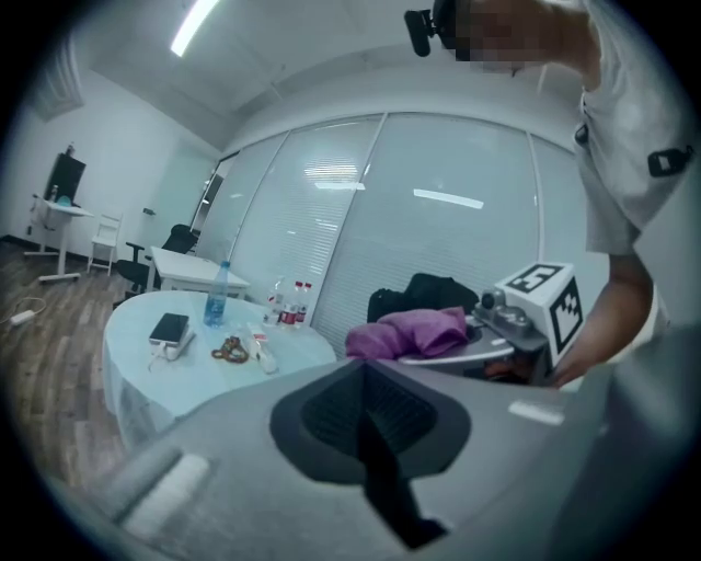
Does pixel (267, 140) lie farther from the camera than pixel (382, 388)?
Yep
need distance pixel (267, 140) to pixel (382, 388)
Looks like 2613 mm.
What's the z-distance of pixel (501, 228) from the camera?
693 mm, roughly.
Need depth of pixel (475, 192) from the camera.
The depth is 759 mm.
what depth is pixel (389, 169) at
Close to 957 mm.
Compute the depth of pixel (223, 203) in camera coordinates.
Its depth is about 1670 mm.
